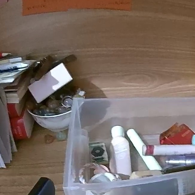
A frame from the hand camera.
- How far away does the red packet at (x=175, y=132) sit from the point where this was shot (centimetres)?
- It's roughly 26.8 centimetres from the lens.
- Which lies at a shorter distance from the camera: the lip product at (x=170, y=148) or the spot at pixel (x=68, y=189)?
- The spot at pixel (x=68, y=189) is nearer the lens.
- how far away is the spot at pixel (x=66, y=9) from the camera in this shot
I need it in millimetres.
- Close to 317 millimetres.
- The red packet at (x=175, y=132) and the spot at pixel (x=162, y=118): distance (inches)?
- Somewhere around 1.6 inches.
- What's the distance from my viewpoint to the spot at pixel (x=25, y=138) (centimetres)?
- Estimated at 29.9 centimetres.
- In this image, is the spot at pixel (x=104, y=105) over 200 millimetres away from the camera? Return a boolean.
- true
